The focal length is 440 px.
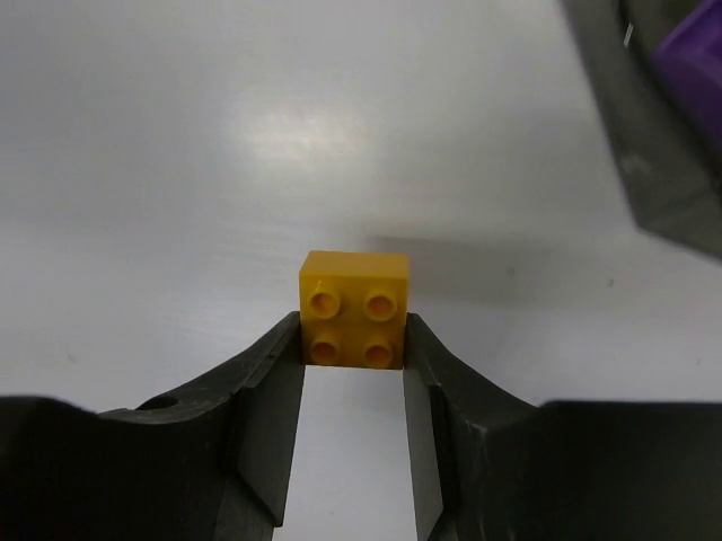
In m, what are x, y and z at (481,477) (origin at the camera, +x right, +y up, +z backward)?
(0.013, -0.025, -0.053)

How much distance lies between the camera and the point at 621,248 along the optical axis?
187 mm

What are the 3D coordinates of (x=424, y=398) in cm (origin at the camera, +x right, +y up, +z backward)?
(1.0, -2.5, -8.3)

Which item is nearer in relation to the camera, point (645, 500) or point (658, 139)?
point (645, 500)

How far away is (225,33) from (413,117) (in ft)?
0.273

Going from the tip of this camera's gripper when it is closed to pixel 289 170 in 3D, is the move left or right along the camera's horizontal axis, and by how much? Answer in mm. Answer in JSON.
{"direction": "left", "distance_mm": 29}

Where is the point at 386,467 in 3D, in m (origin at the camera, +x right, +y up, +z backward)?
(0.008, -0.099, -0.219)

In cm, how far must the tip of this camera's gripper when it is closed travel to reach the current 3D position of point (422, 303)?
5.7

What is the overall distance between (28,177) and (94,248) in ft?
0.135

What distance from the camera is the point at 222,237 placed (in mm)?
196

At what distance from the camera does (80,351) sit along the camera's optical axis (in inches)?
8.44

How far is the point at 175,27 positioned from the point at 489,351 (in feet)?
0.627

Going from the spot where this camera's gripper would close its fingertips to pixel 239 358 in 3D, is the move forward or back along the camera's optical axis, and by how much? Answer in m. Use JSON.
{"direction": "back", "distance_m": 0.048}

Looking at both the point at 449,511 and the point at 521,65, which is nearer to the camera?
the point at 449,511

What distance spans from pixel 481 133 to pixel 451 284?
6.5cm

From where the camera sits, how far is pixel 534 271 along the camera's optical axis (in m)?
0.191

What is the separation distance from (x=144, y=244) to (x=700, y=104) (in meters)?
0.219

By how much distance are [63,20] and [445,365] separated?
205 mm

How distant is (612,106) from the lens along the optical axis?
0.174 m

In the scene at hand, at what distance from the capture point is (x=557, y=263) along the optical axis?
190 mm

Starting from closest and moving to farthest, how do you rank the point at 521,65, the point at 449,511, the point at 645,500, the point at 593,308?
1. the point at 645,500
2. the point at 449,511
3. the point at 521,65
4. the point at 593,308

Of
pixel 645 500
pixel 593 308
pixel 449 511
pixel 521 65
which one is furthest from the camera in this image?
pixel 593 308

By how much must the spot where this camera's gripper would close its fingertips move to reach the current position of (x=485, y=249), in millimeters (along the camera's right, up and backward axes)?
(55, 27, -41)

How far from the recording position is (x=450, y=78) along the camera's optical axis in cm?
17.6

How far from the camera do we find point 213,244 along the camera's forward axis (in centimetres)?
19.7

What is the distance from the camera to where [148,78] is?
0.183m

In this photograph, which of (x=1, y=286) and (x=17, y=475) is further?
(x=1, y=286)
